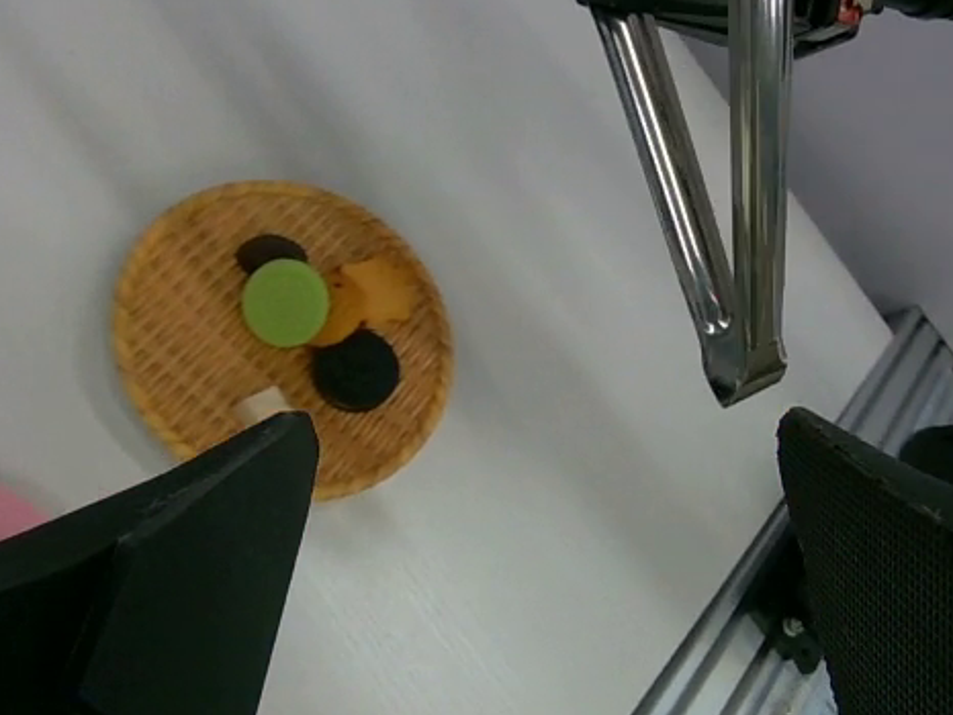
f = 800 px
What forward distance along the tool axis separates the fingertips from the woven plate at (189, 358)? 15.8 centimetres
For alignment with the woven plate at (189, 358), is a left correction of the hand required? Yep
